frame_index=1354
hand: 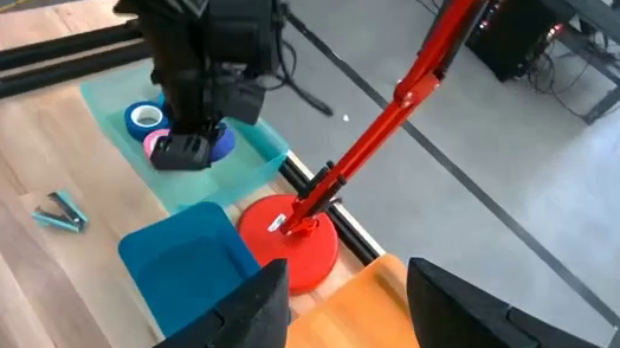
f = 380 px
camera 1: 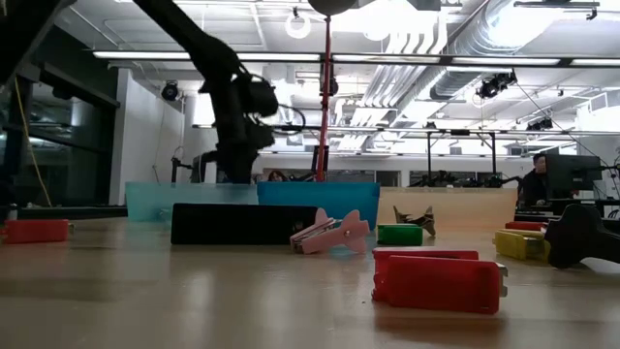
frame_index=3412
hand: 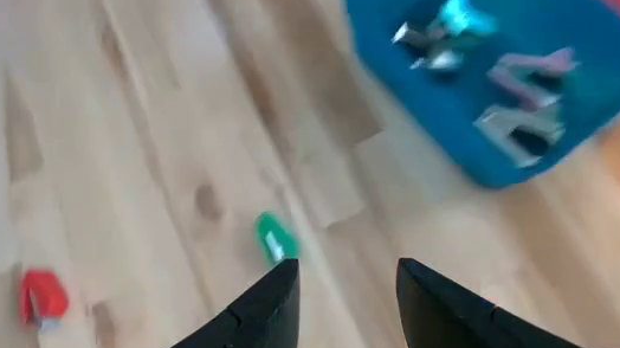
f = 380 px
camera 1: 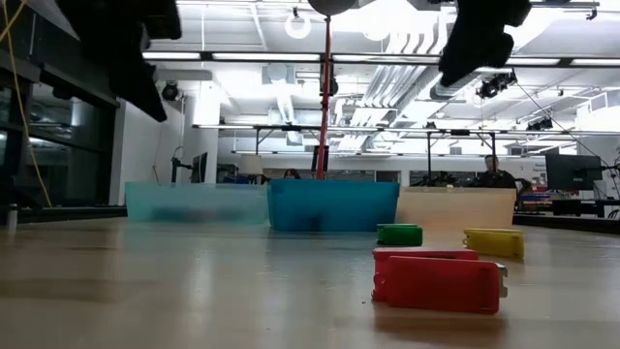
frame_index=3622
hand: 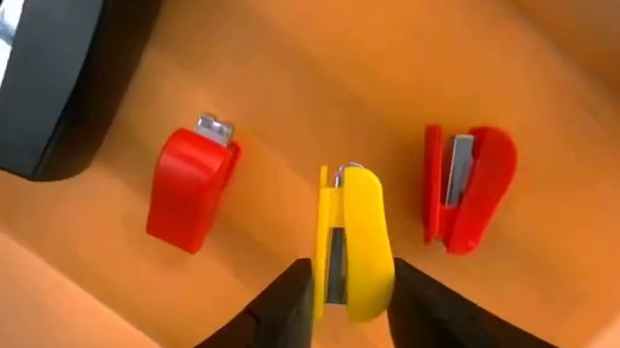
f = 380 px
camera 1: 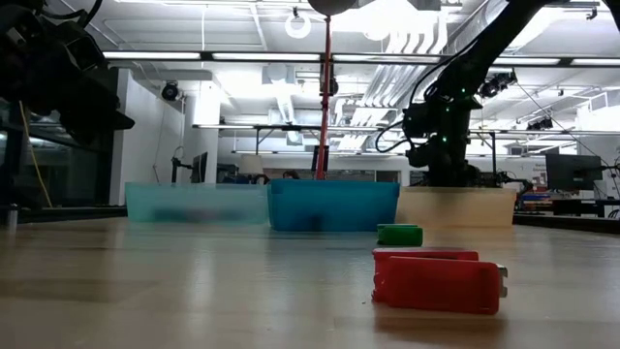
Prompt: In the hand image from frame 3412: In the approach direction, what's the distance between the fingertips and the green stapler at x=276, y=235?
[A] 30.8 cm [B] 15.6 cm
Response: B

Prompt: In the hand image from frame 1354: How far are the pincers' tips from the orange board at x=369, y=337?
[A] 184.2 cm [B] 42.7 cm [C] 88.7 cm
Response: B

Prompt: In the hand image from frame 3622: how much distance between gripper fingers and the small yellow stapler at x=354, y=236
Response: 1.8 cm

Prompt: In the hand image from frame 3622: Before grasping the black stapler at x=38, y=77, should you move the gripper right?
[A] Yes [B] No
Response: B

